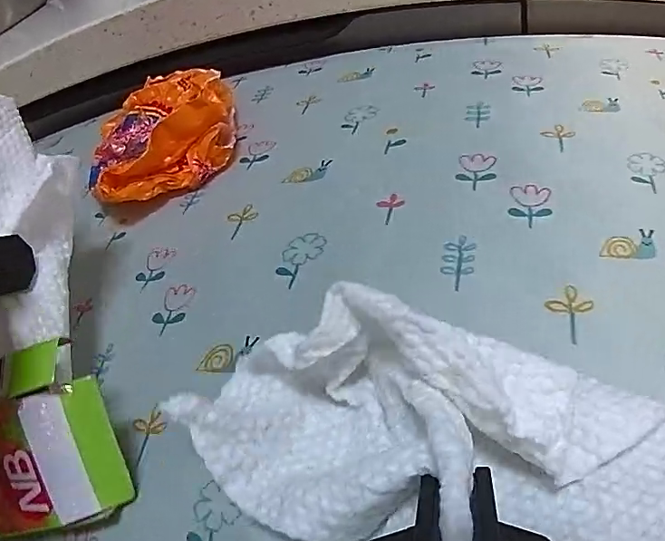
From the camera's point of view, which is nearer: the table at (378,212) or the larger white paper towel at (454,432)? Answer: That's the larger white paper towel.
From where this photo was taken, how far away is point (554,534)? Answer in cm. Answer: Depth: 10.6 centimeters.
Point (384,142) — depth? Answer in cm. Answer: Roughly 24.6 centimeters from the viewpoint.
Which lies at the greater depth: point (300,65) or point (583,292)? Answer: It's point (300,65).
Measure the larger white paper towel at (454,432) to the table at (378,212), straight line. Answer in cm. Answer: About 11.0 centimeters.
